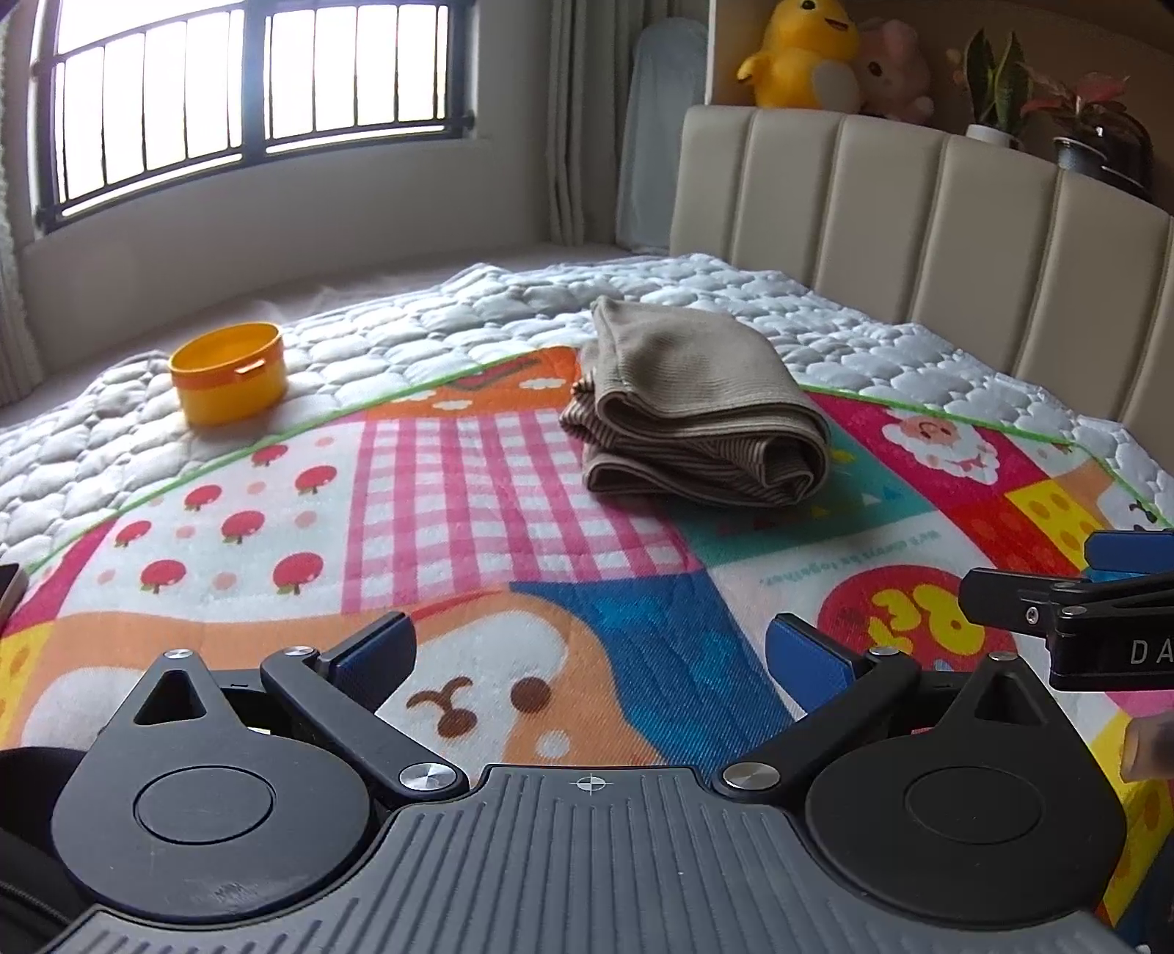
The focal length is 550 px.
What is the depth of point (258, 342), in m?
0.47
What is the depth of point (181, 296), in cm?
112.2
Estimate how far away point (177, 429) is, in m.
0.41
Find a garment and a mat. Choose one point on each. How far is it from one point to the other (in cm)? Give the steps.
Garment: pixel (698, 412), depth ≈ 31.9 cm
Mat: pixel (469, 484), depth ≈ 33.6 cm
Gap across the image ≈ 14.5 cm
Depth gap = 33.6 - 31.9 = 1.7 cm
Total distance = √(gap across the image² + depth gap²) = √(14.5² + 1.7²) = 14.6 cm
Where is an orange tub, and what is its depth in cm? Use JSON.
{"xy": [227, 371], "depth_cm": 39.6}
